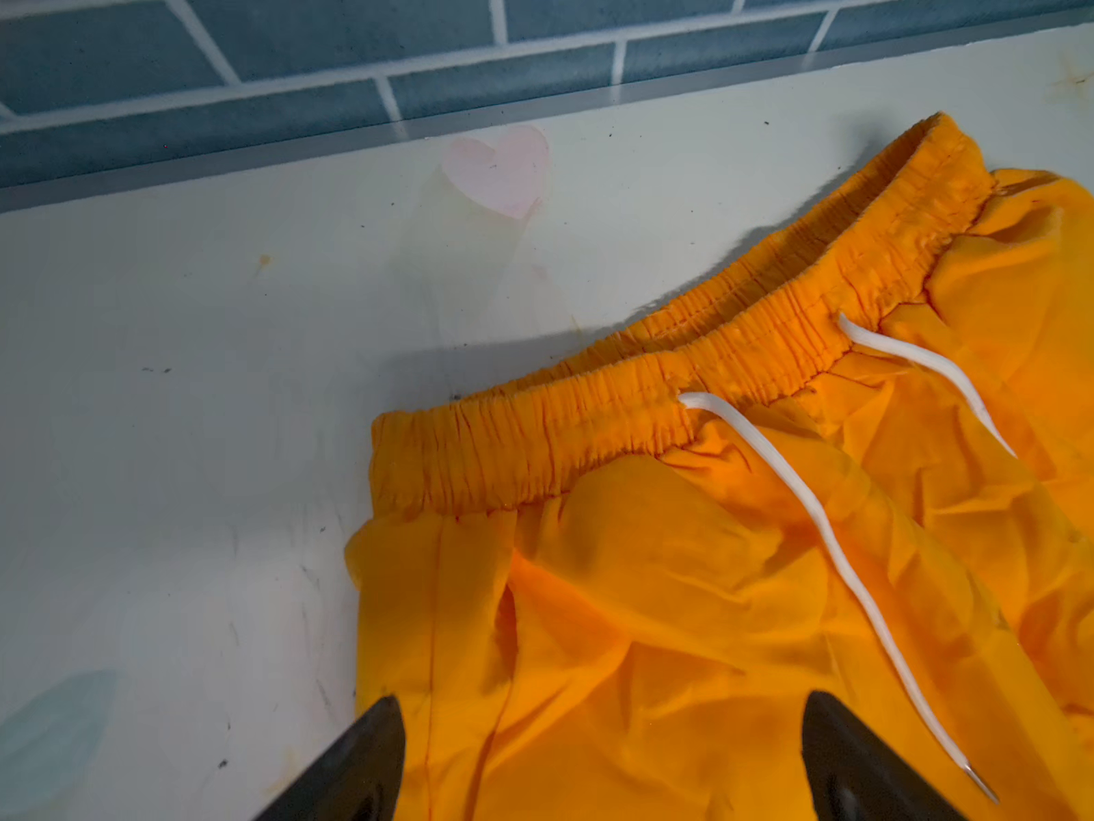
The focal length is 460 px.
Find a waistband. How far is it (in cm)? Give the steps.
Position in the image: (672, 384)
Edge pixels: (380, 517), (994, 184)
Size in the image = √((994 - 380)² + (517 - 184)²) = 698 px
Physical size ≈ 30.9 cm
Depth = focal length · physical size / size in the image = 460 · 30.9 / 698 = 20.4 cm
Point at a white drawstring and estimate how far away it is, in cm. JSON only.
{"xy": [849, 574], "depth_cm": 17.3}
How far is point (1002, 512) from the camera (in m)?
0.18
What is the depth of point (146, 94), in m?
0.20
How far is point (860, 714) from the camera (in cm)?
16.6
